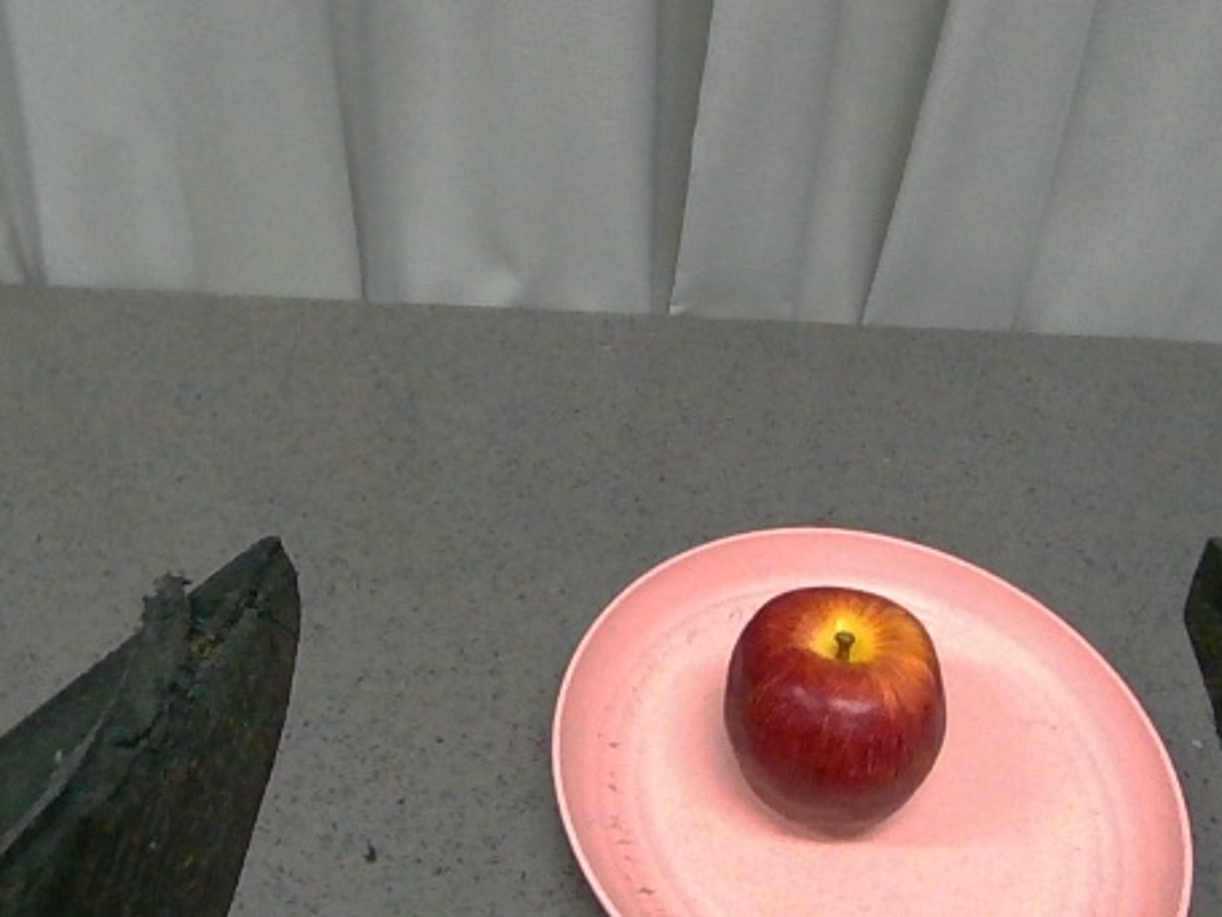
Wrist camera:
1. how far away is the plate from the camera in this shot
Roughly is fine.
38 centimetres
2. Does a 3 centimetres opening suffice to grasp the apple across its width? True or false?
False
3. What distance is there between the plate located at column 1038, row 845 and the apple located at column 832, row 706? Roughly is fine.
11 centimetres
